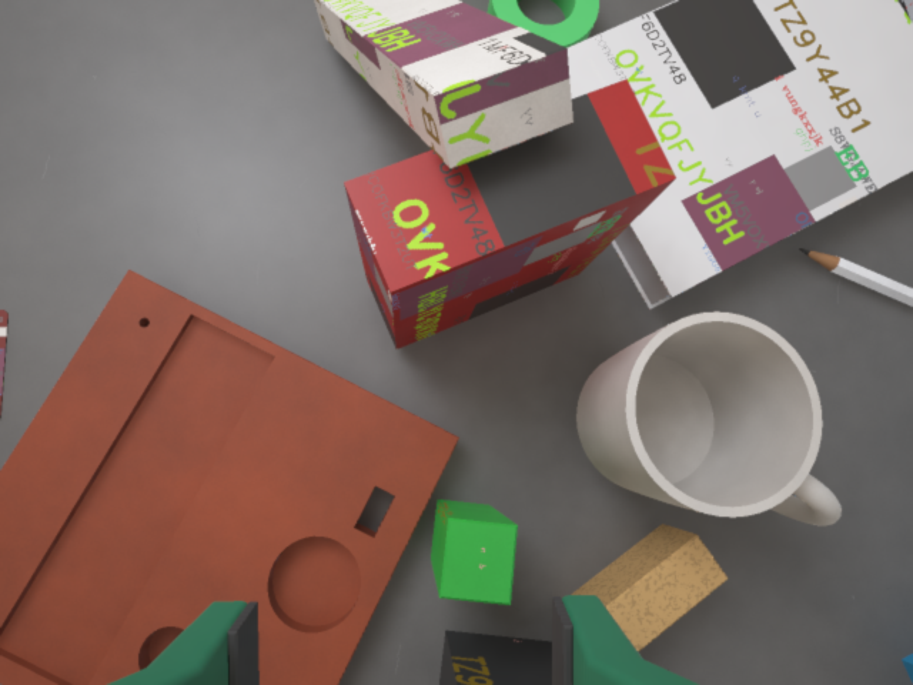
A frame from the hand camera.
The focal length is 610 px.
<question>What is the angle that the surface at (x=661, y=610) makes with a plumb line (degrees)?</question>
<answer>90</answer>
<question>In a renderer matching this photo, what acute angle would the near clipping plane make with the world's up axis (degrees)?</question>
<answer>79</answer>
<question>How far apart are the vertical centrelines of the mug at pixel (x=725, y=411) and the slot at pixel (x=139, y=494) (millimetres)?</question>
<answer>237</answer>
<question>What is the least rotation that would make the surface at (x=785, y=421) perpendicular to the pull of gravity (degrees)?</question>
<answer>89</answer>
